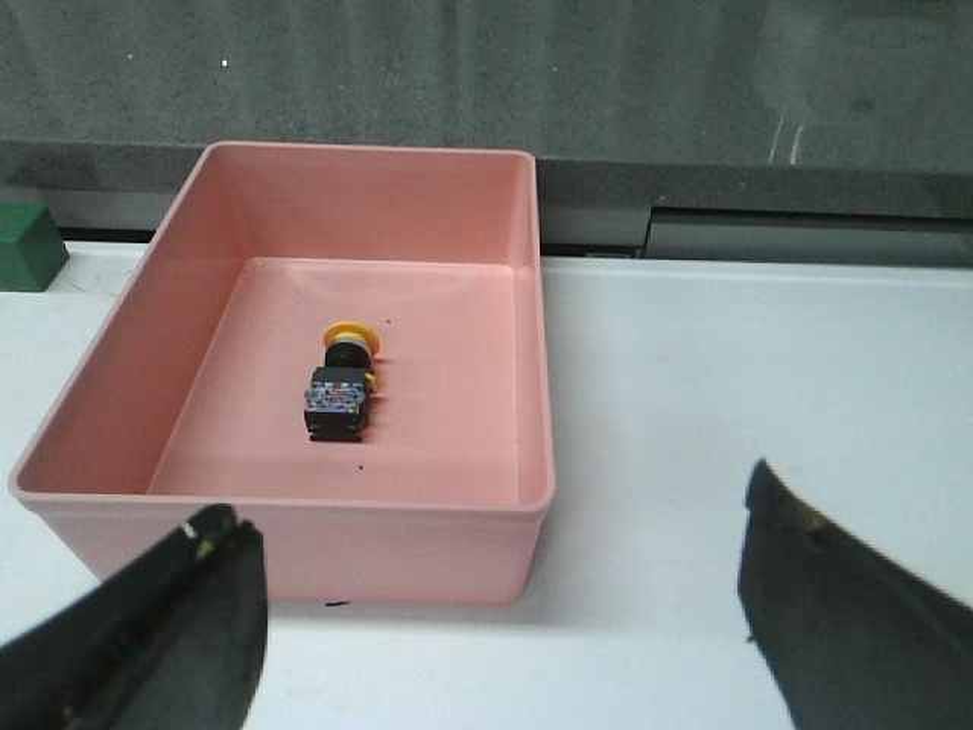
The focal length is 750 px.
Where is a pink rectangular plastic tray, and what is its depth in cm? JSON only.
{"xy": [282, 242], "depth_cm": 59.8}
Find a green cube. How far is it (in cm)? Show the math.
Location: (32, 244)
Endpoints: (34, 204), (34, 291)
Apparent span = 291 - 204 = 87 px
Physical span ~ 6.5 cm
Distance = focal length * physical span / apparent span = 750 * 6.5 / 87 = 56.0 cm
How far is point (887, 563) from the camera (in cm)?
8.9
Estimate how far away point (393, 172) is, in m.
0.56
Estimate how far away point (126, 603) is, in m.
0.08
